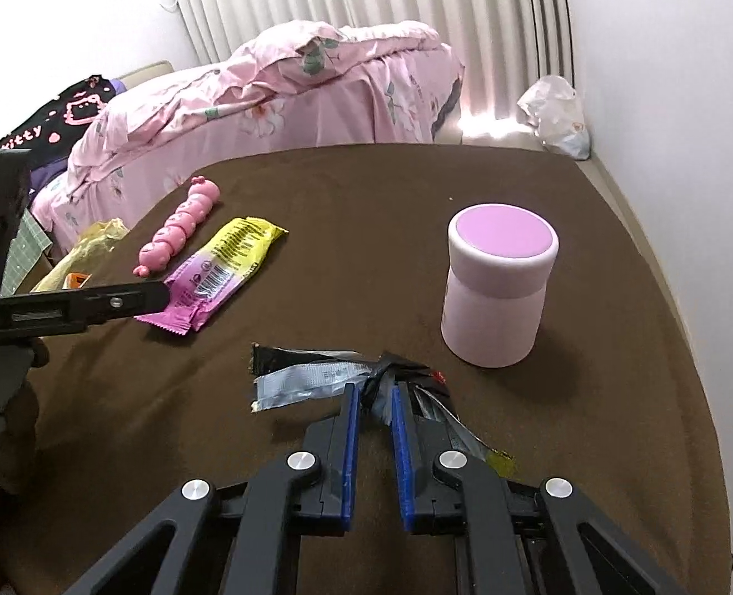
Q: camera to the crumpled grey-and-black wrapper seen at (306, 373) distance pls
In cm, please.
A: 14.5 centimetres.
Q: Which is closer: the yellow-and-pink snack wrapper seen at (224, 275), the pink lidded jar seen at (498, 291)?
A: The pink lidded jar.
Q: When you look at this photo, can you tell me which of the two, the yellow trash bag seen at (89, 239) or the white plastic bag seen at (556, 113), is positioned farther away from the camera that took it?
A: The white plastic bag.
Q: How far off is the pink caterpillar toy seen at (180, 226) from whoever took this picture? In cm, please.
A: 29.2 centimetres.
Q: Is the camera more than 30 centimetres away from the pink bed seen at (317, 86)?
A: Yes.
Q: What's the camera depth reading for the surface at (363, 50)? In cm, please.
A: 51.1 centimetres.
